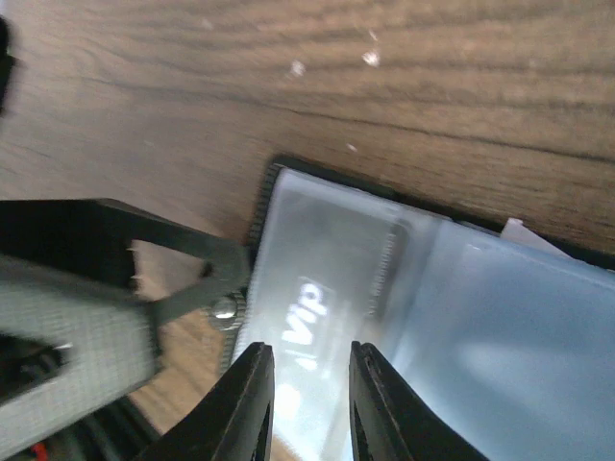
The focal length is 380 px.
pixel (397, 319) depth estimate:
11 centimetres.
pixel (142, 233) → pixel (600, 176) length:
15 centimetres.
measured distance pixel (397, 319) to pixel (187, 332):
12 centimetres.
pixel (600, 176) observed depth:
9 centimetres.
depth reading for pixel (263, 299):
15 centimetres.
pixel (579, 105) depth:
9 centimetres.
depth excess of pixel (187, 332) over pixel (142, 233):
4 centimetres.
